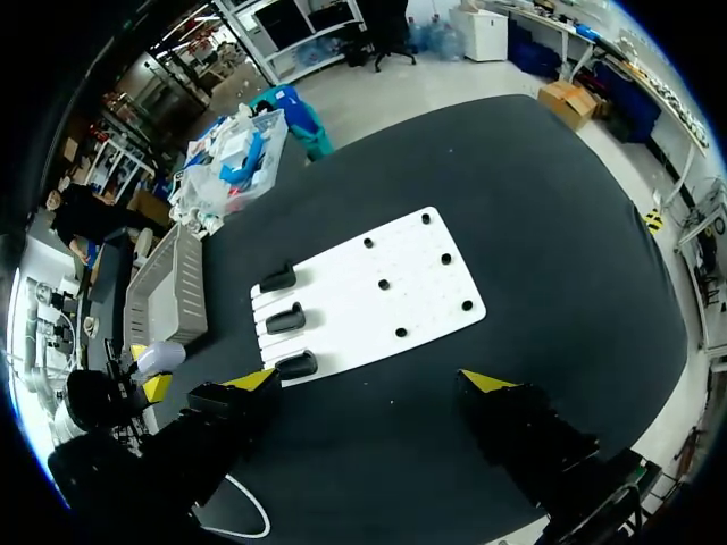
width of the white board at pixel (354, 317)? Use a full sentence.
Width-wise, the white board at pixel (354, 317) comes in at 0.159 m.
